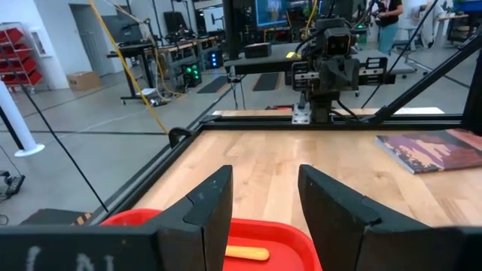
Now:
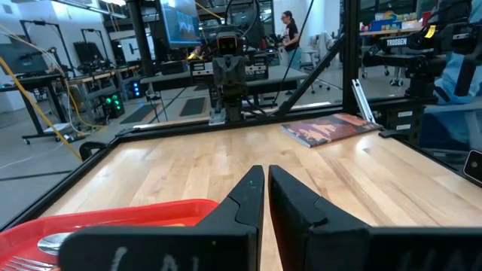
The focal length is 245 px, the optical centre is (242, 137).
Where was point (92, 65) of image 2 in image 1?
[177, 35]
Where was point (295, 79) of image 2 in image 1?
[395, 72]
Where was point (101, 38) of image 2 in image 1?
[187, 7]
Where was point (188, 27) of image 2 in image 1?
[277, 5]
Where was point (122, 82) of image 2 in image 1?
[202, 52]
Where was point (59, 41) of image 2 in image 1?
[152, 11]
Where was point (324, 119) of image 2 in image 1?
[434, 135]
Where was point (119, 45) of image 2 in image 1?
[201, 14]
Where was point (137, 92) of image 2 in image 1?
[214, 63]
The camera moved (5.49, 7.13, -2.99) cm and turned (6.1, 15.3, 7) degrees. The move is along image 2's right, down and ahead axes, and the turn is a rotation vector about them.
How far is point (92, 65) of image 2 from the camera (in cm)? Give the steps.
Match in image 1: (177, 35)
Lens distortion: small
Without the rotation = (177, 35) rotated by (-6.1, -15.3, -7) degrees = (92, 68)
Disparity in y = 68 - 65 = 3 px, too small to triangulate
Depth by eye ≈ 535.9 cm
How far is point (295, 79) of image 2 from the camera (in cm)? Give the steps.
Match in image 1: (395, 72)
Lens distortion: small
Without the rotation = (395, 72) rotated by (-6.1, -15.3, -7) degrees = (307, 93)
Disparity in y = 93 - 79 = 14 px
Pixels from centre = 93 - 137 = -44 px
Depth = (focal length · move down - pixels from centre · move ahead) / disparity = (245 · 7.13 - (-44) · (-2.99)) / 14 = (1746.85 - 131.56) / 14 = 1615.29 / 14 = 115.4 cm
